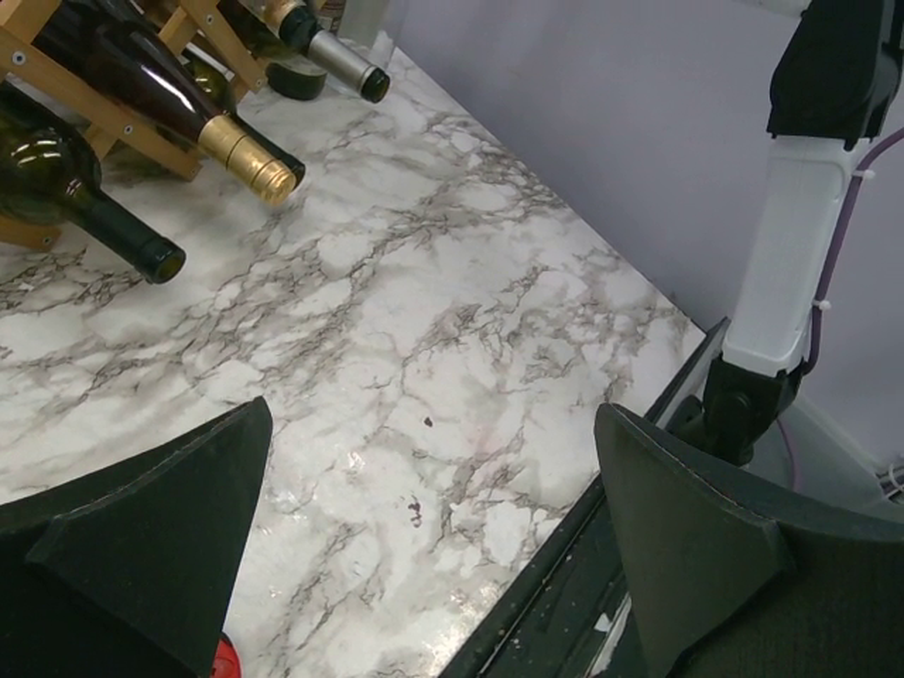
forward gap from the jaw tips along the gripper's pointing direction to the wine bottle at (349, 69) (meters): 0.399
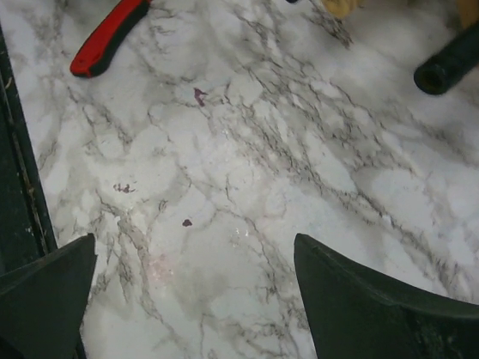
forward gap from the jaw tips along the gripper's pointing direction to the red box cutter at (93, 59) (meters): 0.307
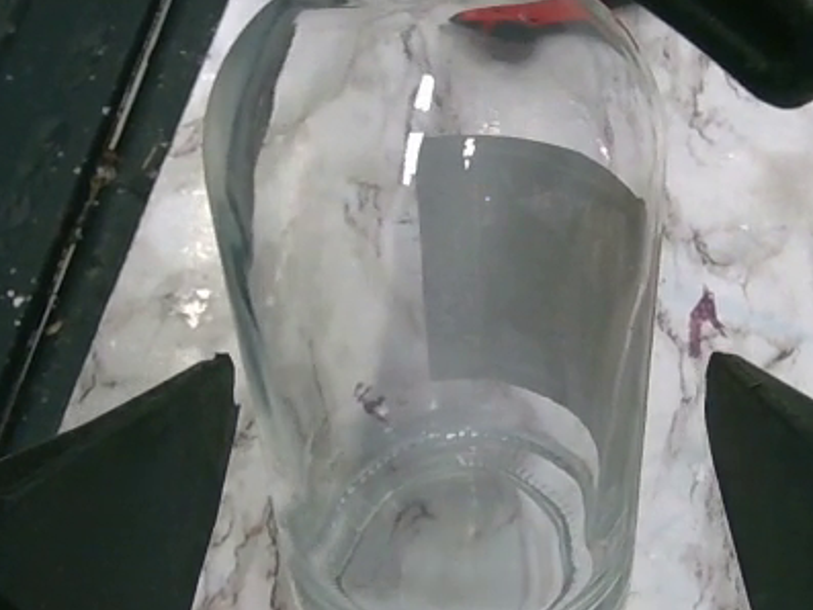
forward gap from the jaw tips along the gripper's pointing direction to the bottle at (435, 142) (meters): 0.015
